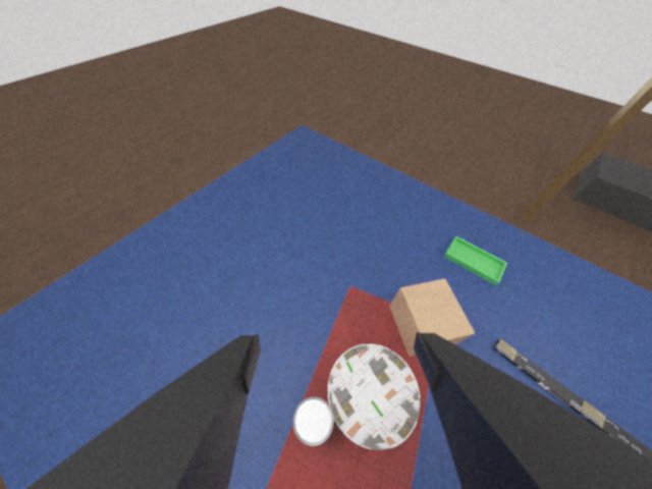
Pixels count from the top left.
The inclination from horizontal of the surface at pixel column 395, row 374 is 39 degrees.
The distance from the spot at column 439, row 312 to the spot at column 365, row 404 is 21.3 cm.
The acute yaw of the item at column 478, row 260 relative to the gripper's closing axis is 38 degrees.
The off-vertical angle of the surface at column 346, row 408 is 55 degrees.
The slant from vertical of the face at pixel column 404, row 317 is 0 degrees.
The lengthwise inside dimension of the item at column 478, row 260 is 12.2 cm.
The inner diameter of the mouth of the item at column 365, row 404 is 15.3 cm.
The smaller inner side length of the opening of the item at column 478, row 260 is 5.9 cm.
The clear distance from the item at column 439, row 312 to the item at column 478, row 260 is 13.1 cm.
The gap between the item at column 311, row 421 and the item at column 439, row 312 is 18.8 cm.
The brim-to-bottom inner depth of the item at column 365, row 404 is 3.9 cm.
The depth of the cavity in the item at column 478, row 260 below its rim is 1.1 cm.
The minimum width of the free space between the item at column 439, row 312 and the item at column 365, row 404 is 2.9 cm.
